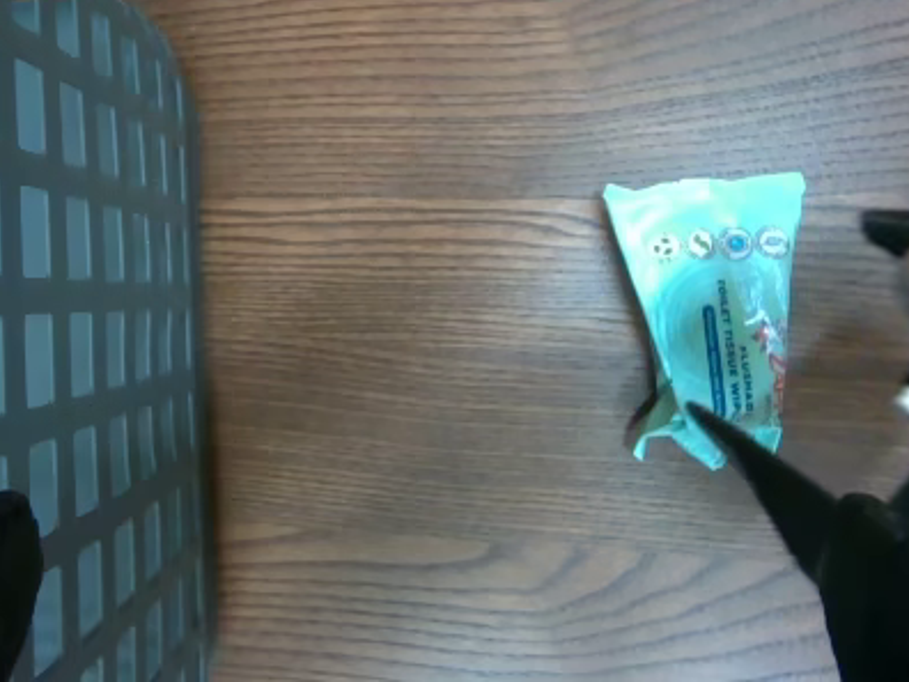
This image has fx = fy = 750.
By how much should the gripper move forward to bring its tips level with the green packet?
approx. 241 millimetres
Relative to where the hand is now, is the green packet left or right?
right
